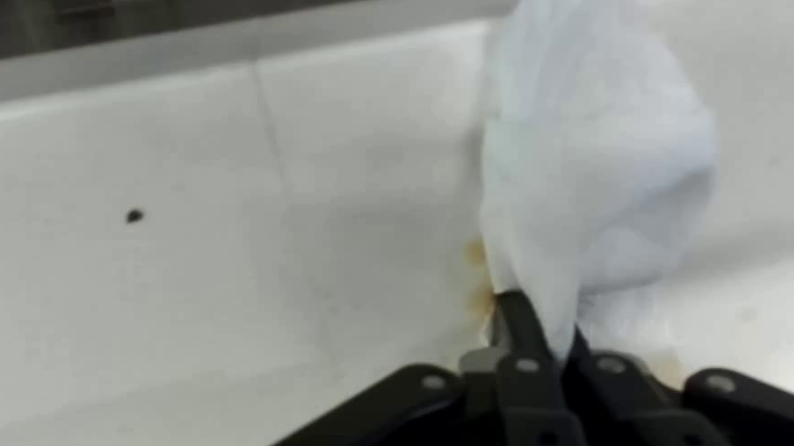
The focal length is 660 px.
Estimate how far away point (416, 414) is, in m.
0.11
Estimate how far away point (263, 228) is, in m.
0.15
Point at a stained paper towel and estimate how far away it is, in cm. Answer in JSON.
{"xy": [601, 129], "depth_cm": 14.4}
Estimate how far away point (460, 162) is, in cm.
14.9
